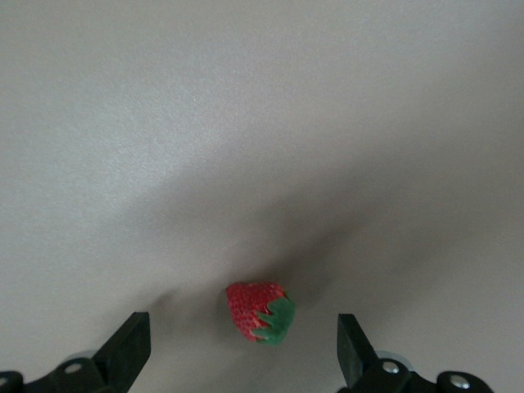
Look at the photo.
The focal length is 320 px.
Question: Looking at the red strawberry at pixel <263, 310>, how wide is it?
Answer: 3.3 centimetres, roughly.

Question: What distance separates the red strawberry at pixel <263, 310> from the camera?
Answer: 15.2 centimetres from the camera.

